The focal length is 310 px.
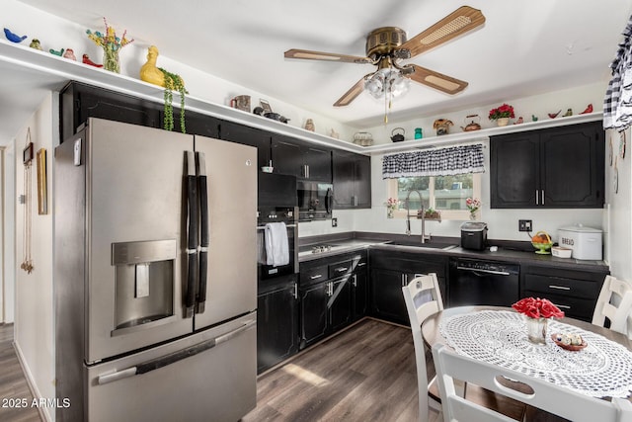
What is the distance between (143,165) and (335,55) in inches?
47.4

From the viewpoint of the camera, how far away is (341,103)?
8.05 feet

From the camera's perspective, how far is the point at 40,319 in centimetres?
228

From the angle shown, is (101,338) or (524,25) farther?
(524,25)

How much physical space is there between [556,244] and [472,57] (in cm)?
214

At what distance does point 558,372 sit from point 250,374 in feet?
5.46

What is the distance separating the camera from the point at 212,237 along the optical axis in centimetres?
182

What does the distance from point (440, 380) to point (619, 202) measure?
87.4 inches

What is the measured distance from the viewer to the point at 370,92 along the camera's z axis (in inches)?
77.0

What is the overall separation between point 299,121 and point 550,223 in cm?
296

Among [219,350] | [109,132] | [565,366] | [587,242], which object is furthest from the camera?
[587,242]

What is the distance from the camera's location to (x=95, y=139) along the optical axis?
142 cm

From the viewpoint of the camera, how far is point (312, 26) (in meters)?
2.04

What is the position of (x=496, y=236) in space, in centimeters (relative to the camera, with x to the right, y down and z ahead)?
(209, 30, 362)

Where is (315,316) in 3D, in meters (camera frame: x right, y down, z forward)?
(0.00, 1.06, 3.13)

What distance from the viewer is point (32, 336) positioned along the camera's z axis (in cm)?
257

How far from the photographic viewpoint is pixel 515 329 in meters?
1.61

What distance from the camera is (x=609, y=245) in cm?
261

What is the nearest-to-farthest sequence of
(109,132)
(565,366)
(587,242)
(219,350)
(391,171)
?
(565,366)
(109,132)
(219,350)
(587,242)
(391,171)

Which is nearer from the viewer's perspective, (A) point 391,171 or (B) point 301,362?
(B) point 301,362

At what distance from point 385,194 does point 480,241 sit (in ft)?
4.82

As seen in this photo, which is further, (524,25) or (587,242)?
(587,242)

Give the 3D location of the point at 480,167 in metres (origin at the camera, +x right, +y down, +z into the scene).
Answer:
(1.92, -0.51, 3.64)
